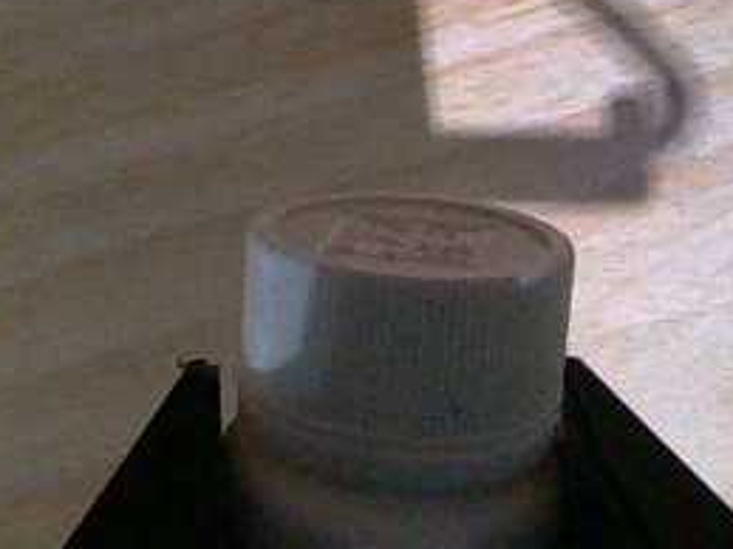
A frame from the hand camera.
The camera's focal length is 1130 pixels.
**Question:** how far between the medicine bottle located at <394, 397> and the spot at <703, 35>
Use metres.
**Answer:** 0.143 metres

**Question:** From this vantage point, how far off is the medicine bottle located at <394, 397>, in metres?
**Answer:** 0.084 metres

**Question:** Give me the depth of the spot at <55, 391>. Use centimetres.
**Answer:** 20.8 centimetres

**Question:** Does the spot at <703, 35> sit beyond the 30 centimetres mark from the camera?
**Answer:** no

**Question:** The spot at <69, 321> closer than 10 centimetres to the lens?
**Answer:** no

